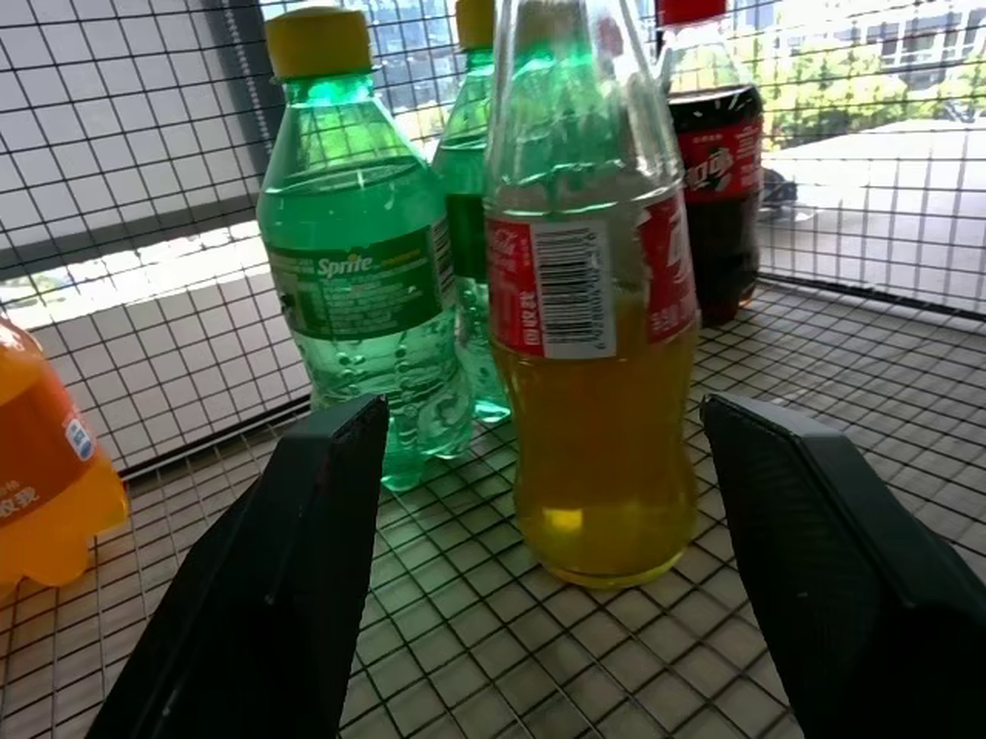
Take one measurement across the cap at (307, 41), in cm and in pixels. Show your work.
Physical span: about 3.0 cm
Edges: (266, 45), (368, 37)
Span in the image = sqrt((368 - 266)^2 + (45 - 37)^2) = 102 px
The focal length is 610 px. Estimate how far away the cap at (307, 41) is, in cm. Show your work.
Distance from the camera = focal length * physical span / span in the image = 610 * 3.0 / 102 = 17.9 cm
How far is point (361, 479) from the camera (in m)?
0.085
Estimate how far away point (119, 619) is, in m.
0.201
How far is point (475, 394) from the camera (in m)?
0.256
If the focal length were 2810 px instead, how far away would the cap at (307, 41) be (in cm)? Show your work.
Distance from the camera = focal length * physical span / span in the image = 2810 * 3.0 / 102 = 82.6 cm
